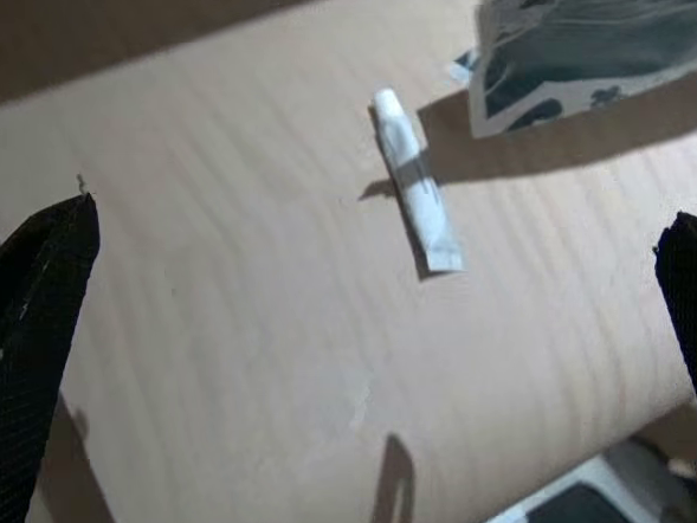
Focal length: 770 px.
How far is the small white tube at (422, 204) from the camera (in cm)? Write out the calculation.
True span ≈ 7.5 cm
Endpoints: (383, 90), (446, 274)
Span in the image = sqrt((446 - 383)^2 + (274 - 90)^2) = 194 px
Distance = focal length * true span / span in the image = 770 * 7.5 / 194 = 29.8 cm
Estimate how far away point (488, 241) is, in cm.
28.9
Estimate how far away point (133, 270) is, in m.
0.26
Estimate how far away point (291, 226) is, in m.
0.28
